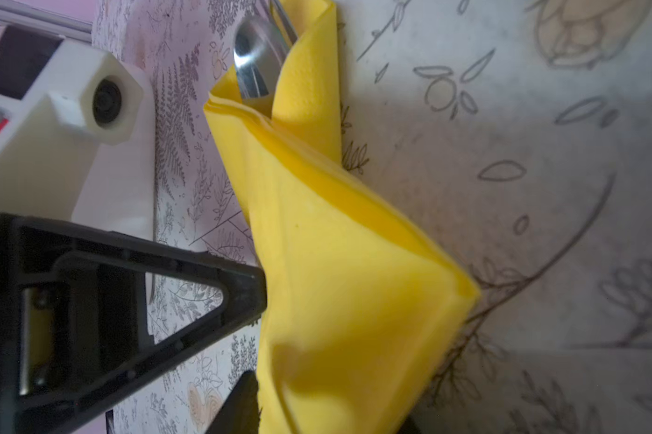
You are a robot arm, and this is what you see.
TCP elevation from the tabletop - 0.018 m
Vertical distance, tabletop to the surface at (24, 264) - 0.082 m
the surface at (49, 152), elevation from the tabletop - 0.075 m
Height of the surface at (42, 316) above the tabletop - 0.079 m
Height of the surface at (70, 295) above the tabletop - 0.071 m
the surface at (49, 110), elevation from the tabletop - 0.075 m
